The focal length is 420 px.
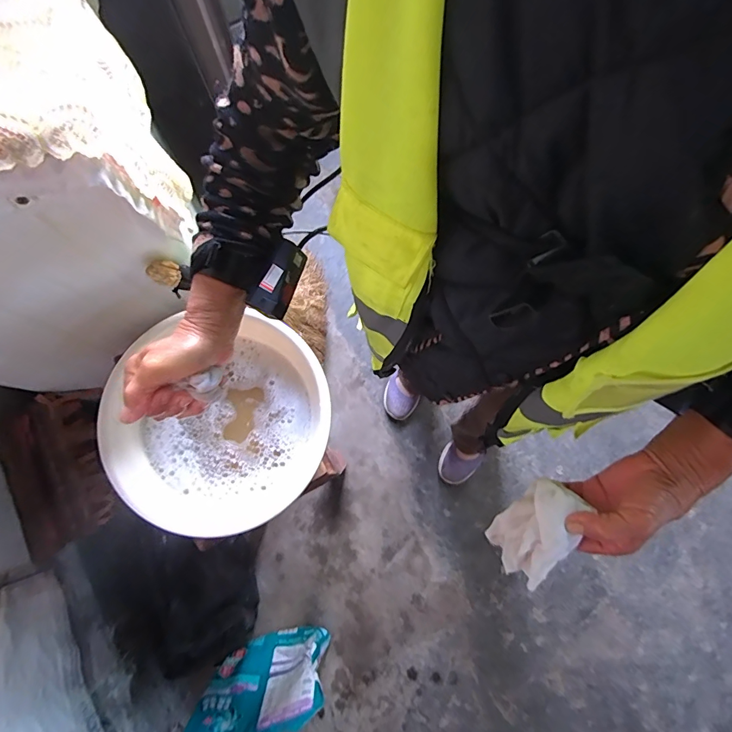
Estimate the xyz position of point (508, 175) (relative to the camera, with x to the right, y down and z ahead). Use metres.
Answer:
(0.065, -0.087, 0.193)

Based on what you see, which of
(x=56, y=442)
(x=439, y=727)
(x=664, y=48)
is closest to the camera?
(x=664, y=48)

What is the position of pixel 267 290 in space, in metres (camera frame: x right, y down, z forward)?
(-0.089, -0.068, 0.380)

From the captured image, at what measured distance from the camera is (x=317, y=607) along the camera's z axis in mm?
1125

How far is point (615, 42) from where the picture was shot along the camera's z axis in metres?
0.128

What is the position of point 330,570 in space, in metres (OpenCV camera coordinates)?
(-0.096, 0.561, 1.153)

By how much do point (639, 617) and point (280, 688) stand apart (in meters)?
0.963

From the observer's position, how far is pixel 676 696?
1.123 m

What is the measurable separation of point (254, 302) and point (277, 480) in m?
0.372

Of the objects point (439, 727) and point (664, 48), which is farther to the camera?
point (439, 727)

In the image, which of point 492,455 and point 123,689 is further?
point 492,455

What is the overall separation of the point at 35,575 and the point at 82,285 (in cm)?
58.9

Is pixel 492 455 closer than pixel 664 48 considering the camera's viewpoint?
No

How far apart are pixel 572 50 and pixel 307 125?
0.217 meters

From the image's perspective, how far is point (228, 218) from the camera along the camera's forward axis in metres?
0.361

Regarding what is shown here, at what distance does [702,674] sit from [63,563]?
1.636 meters

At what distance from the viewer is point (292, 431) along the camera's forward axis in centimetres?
68.2

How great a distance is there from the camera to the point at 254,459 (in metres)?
0.673

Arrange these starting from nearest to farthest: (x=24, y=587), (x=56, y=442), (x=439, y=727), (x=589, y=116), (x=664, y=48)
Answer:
(x=664, y=48)
(x=589, y=116)
(x=24, y=587)
(x=56, y=442)
(x=439, y=727)

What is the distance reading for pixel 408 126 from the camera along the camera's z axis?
192 millimetres

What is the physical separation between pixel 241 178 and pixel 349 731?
1323 mm

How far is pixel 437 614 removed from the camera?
1.141m

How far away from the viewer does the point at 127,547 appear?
1049 millimetres
